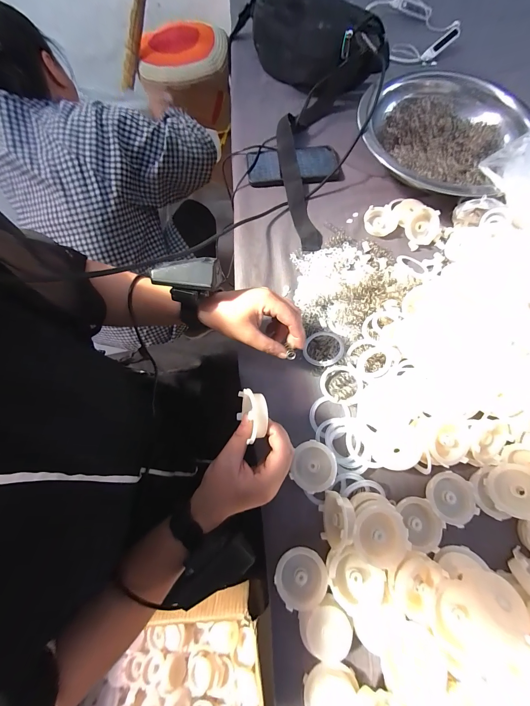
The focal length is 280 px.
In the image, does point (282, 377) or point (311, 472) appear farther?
point (282, 377)

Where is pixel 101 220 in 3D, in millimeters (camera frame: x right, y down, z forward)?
(-380, -309, 645)

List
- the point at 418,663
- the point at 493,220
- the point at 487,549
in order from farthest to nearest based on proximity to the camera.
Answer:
1. the point at 493,220
2. the point at 487,549
3. the point at 418,663

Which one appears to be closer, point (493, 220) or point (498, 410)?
point (498, 410)

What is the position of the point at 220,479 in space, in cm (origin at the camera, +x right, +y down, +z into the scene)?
(-4.2, 12.0, 26.3)

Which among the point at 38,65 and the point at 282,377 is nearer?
the point at 282,377

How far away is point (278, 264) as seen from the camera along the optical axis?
450mm

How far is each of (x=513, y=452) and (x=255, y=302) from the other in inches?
13.68

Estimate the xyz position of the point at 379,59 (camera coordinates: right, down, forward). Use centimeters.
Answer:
(21.4, -55.0, 52.1)

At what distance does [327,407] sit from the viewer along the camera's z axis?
0.364 meters

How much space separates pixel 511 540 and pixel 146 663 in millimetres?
756

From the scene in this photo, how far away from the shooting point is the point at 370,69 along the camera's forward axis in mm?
534

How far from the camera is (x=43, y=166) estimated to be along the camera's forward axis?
1.987 feet

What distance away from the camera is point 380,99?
511mm

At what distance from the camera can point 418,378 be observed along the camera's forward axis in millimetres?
366

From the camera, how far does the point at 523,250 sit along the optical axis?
382mm

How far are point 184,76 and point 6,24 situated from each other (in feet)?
1.597

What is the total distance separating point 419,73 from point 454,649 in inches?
33.67

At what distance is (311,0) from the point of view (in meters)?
0.525

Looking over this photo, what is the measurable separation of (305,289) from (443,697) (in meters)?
0.458

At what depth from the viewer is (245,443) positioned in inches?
10.74

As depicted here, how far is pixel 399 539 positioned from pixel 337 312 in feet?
0.922

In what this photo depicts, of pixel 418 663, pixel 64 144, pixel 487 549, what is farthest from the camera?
pixel 64 144
